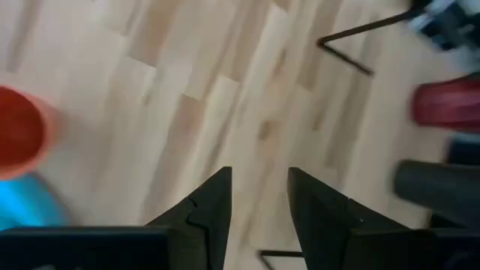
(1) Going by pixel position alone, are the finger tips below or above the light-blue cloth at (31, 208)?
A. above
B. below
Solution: A
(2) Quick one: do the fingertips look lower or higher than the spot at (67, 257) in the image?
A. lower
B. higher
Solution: B
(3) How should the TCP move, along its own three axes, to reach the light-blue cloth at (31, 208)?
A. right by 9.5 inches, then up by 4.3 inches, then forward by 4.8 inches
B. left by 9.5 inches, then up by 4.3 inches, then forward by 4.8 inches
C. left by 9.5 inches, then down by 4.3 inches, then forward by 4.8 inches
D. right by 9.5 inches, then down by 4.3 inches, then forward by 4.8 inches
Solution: C
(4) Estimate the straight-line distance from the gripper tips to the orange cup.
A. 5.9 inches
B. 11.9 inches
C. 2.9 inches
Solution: B
